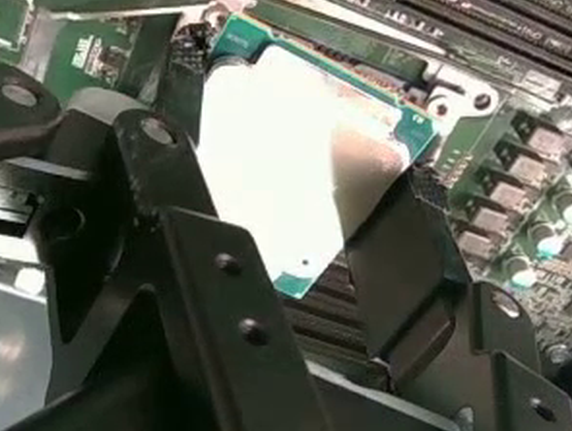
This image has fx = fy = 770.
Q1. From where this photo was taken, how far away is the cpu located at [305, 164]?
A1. Around 14.7 centimeters.

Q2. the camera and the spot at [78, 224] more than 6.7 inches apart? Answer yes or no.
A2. No.

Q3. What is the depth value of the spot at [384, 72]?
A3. Around 22.1 centimeters.

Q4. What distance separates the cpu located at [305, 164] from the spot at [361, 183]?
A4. Around 1.2 centimeters.

